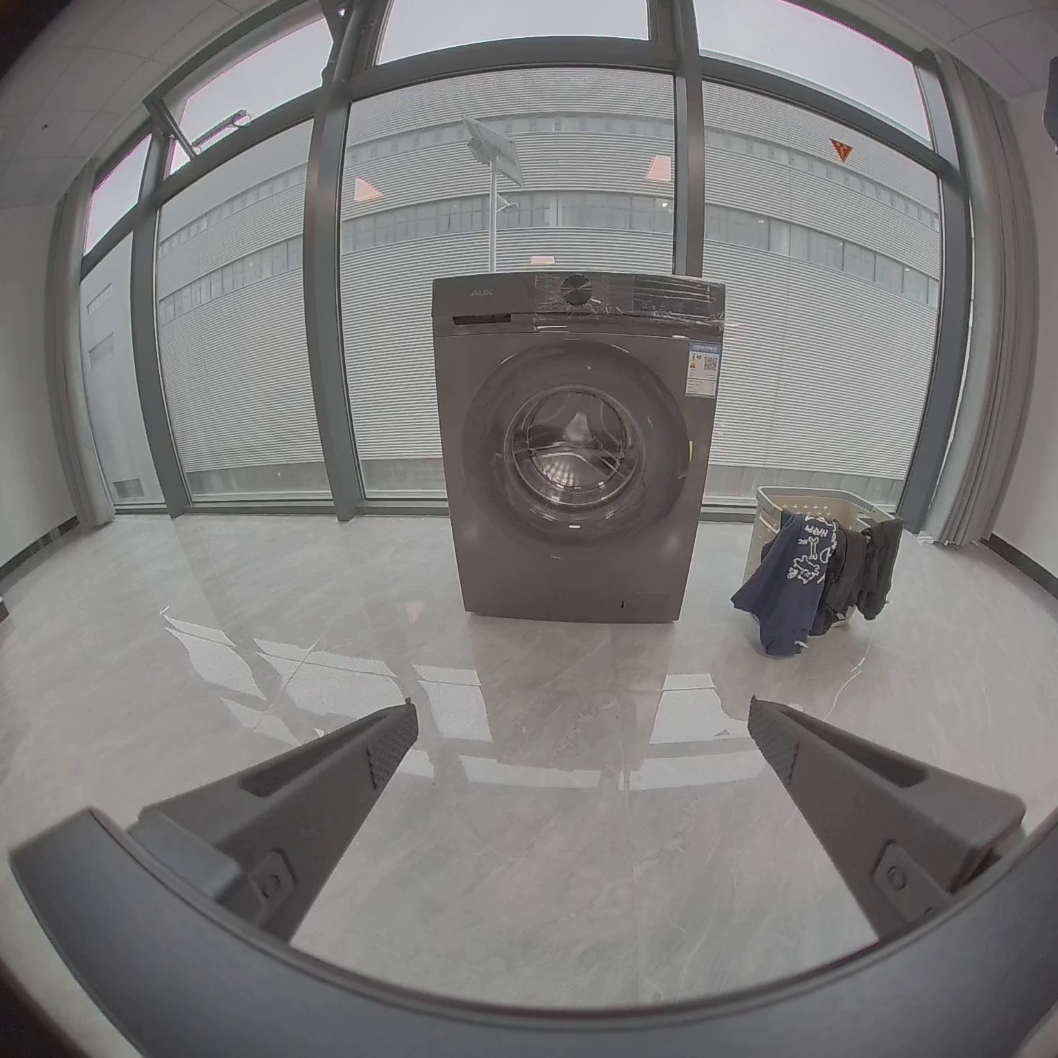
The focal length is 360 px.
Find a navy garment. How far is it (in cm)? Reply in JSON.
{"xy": [784, 593], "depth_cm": 77.3}
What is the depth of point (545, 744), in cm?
63.3
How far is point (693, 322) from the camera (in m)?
0.615
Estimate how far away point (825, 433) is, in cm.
148.7
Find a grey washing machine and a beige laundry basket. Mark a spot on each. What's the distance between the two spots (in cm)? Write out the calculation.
Grey washing machine: at (578, 387), depth ≈ 69.4 cm
Beige laundry basket: at (835, 505), depth ≈ 99.0 cm
Offset across the image ≈ 85.0 cm
Depth offset = 99.0 - 69.4 = 29.6 cm
Distance = sqrt(offset across the image^2 + depth offset^2) = sqrt(85.0^2 + 29.6^2) = 90.0 cm
